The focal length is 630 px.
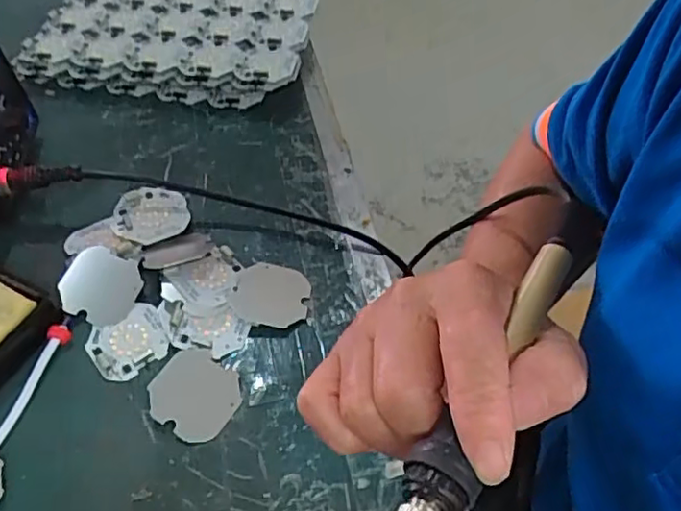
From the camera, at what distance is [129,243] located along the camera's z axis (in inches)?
16.34

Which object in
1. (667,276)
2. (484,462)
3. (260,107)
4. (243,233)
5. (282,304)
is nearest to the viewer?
(484,462)

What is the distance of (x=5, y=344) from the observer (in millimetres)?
361

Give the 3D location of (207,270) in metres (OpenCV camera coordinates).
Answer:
(-0.085, 0.010, 0.403)

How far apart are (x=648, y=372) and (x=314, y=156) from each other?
288 millimetres

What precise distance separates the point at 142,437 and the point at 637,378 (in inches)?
9.71

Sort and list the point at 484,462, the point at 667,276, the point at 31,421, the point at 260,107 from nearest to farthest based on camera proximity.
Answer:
the point at 484,462 < the point at 667,276 < the point at 31,421 < the point at 260,107

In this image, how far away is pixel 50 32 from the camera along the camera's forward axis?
1.765 feet

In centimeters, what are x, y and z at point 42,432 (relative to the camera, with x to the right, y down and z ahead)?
(-16.1, 9.6, 33.5)

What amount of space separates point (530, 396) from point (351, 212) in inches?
10.15

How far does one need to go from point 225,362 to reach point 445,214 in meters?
1.223

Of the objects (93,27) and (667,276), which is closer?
(667,276)

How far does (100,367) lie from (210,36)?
31.0 centimetres

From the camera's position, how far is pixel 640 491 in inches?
10.75

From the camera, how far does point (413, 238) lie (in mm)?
1466

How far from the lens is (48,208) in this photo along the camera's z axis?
1.457 feet

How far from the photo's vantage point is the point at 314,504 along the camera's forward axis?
32.0 cm

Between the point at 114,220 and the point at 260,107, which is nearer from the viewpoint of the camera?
the point at 114,220

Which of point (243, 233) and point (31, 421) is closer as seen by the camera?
point (31, 421)

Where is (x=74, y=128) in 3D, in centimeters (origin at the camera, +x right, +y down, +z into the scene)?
(-21.6, -10.3, 50.3)

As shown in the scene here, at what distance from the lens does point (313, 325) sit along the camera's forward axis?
1.282 ft

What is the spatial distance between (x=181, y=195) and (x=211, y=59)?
0.139 meters

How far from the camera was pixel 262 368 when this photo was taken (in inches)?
14.51
